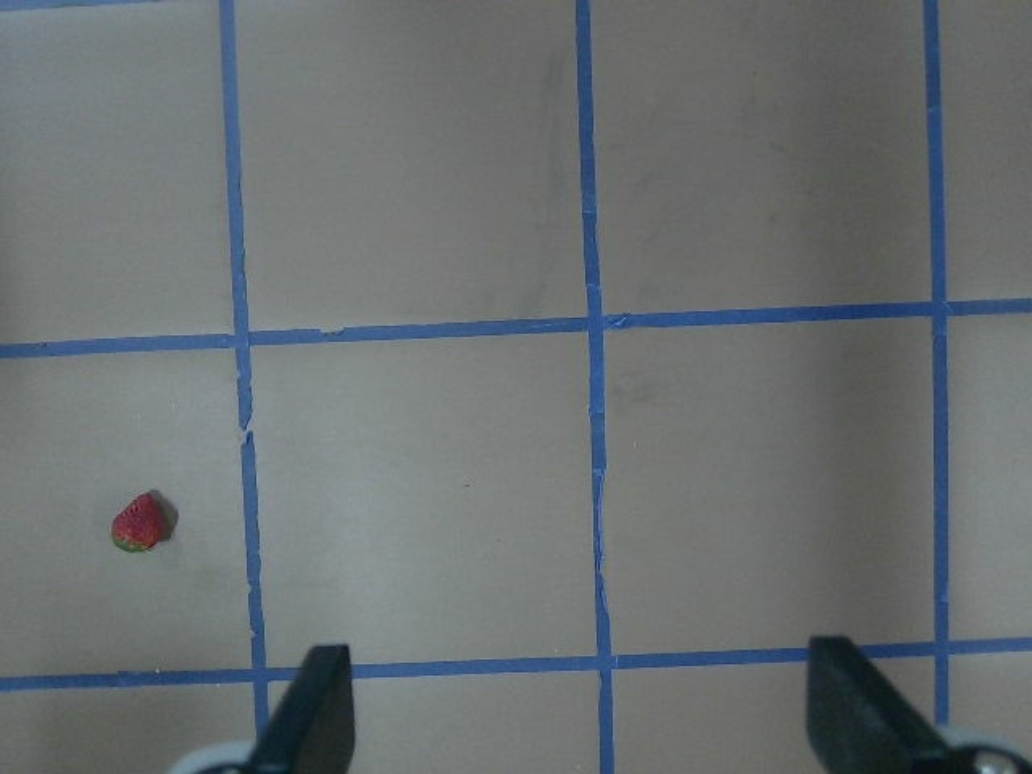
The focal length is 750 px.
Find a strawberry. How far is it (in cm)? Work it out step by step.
Location: (141, 524)
Edges: (126, 506), (152, 545)
Size in pixels = sqrt((152 - 126)**2 + (545 - 506)**2) = 47 px
Actual size ~ 3.1 cm
Depth = focal length * actual size / size in pixels = 750 * 3.1 / 47 = 49.5 cm
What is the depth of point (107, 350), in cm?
51.8
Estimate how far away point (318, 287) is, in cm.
51.6
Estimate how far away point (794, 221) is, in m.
0.511
